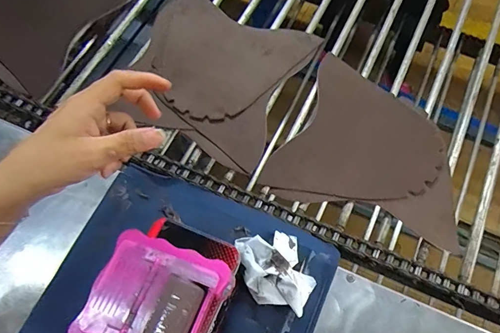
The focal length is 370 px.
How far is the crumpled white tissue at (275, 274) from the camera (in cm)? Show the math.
Edges: (259, 236), (296, 316)
Physical size ~ 10.5 cm
Apparent size = sqrt((296 - 259)**2 + (316 - 236)**2) = 88 px
Depth = focal length * physical size / apparent size = 370 * 10.5 / 88 = 44.1 cm
